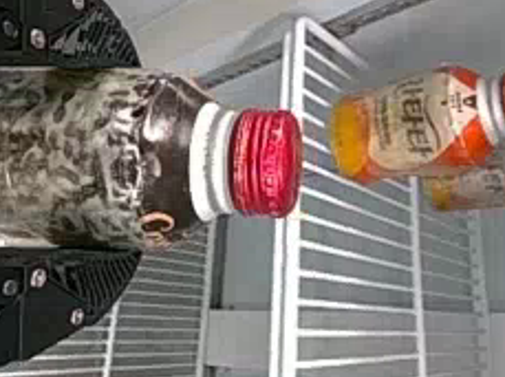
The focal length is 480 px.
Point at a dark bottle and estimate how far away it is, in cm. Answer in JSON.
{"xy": [67, 157], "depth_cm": 15.0}
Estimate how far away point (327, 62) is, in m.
0.352
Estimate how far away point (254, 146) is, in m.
0.164
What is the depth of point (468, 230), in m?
0.542
